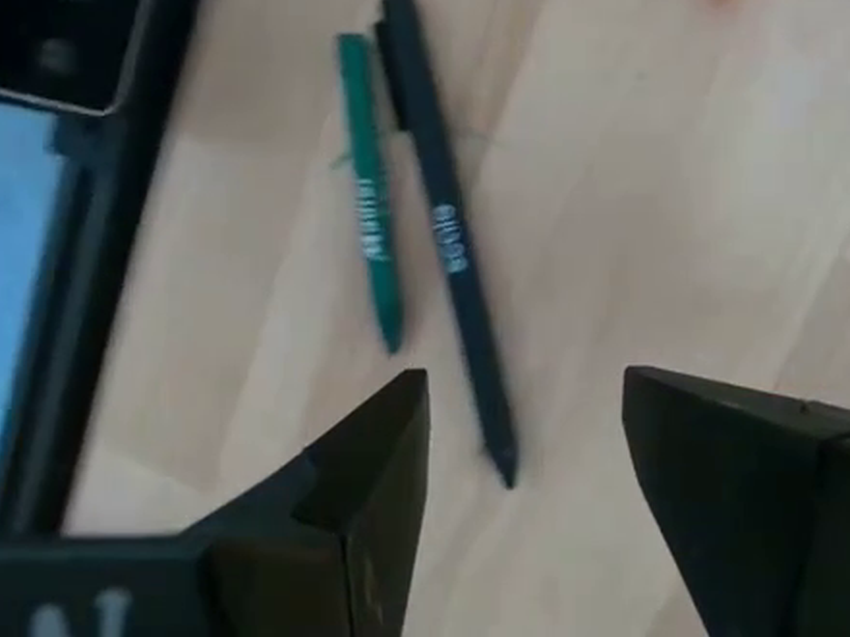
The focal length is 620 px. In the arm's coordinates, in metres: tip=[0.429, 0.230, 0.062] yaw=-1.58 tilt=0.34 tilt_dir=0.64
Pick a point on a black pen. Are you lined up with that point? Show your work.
Black pen: at (400, 29)
Spot straight below the gripper: (564, 334)
Offset right in the image ≈ -0.044 m
Offset up in the image ≈ 0.082 m
Image right, in the arm's axes = (cos(yaw), sin(yaw)) = (cos(-1.58), sin(-1.58)) = (-0.009, -1.000)
Image up, in the arm's axes = (-sin(yaw), cos(yaw)) = (1.000, -0.009)
Move = offset right * image right + offset up * image up = -0.044 * (-0.009, -1.000) + 0.082 * (1.000, -0.009) = (0.082, 0.043) m
Target = tip + move = (0.429, 0.230) + (0.082, 0.043) = (0.511, 0.273) m
Distance to move = sqrt(0.082^2 + 0.043^2) = 0.093 m
Lined up (within 0.02 m)? 0.093 >= 0.02, so no
